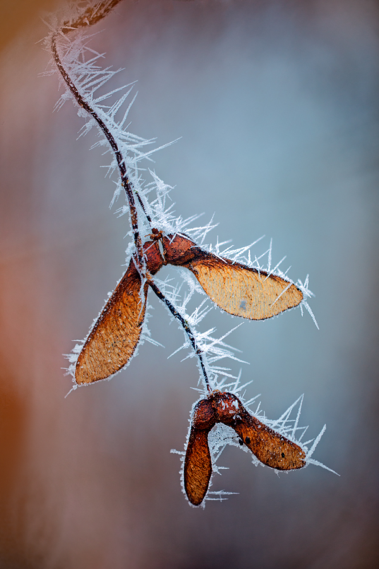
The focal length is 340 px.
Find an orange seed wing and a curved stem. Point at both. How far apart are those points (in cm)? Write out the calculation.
Orange seed wing: pixel (233, 282), depth ≈ 7.0 cm
Curved stem: pixel (114, 148), depth ≈ 7.6 cm
Offset in the image plane ≈ 3.9 cm
Depth offset = 7.6 − 7.0 = 0.6 cm
Straight-line distance = √(offset in the image plane² + depth offset²) = √(3.9² + 0.6²) = 3.9 cm
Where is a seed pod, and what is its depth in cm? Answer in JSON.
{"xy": [117, 325], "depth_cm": 7.1}
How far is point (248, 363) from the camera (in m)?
0.087
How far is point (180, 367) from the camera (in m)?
0.084
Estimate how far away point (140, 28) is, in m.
0.090
